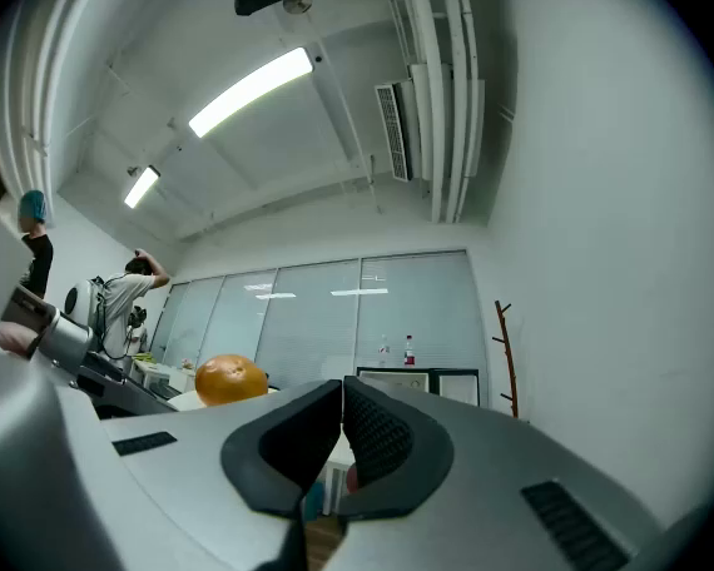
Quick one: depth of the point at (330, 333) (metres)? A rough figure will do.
1.68 metres
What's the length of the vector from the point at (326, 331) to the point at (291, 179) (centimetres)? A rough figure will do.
198 centimetres
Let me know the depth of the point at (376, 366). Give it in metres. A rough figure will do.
1.46 metres
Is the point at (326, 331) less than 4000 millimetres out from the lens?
Yes
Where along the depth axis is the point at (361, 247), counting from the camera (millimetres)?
2018 millimetres
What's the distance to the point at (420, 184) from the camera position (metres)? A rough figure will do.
2.04 metres
